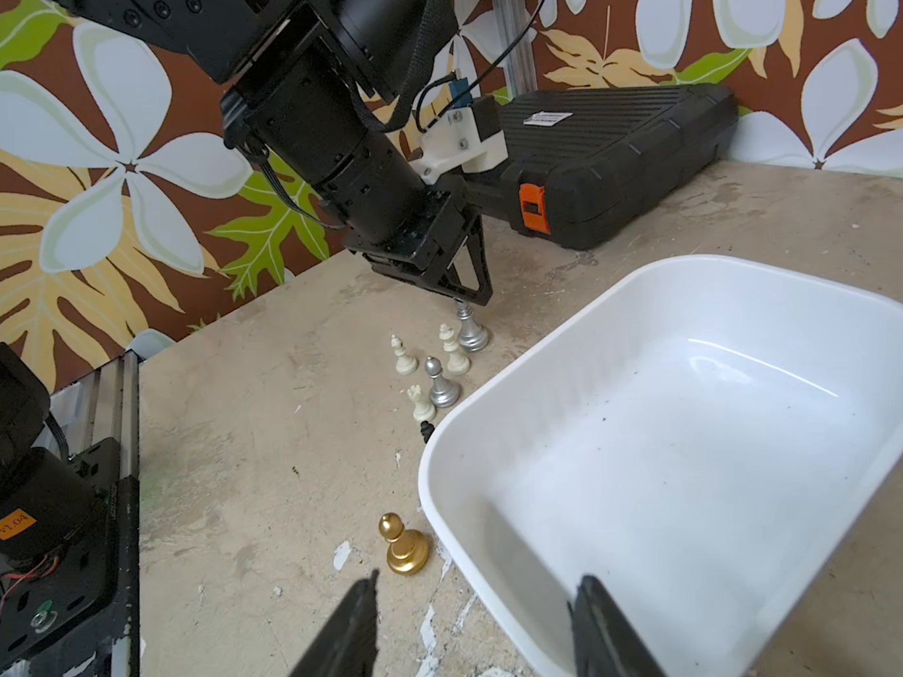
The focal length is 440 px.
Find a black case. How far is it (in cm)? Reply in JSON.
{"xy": [633, 140], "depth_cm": 45.3}
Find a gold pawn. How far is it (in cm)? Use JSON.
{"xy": [407, 541], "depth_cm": 25.9}
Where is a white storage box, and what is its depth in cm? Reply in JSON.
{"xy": [676, 455], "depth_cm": 26.4}
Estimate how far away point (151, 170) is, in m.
0.542
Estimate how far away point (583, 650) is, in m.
0.087
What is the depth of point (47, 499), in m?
0.325
